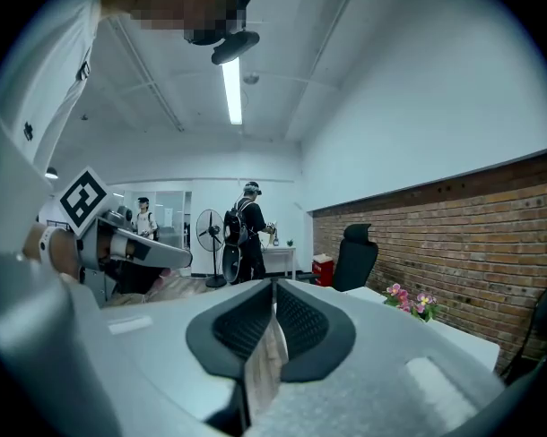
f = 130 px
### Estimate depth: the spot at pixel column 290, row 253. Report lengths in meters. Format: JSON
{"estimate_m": 2.84}

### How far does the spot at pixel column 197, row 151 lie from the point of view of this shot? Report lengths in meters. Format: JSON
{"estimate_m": 2.65}

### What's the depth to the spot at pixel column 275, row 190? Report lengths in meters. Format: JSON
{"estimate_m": 2.85}

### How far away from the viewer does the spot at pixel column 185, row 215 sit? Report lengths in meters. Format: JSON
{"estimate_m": 3.00}

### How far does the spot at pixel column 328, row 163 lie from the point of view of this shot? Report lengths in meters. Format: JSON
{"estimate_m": 1.89}

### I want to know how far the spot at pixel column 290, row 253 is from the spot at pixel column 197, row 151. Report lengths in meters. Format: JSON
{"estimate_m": 3.09}

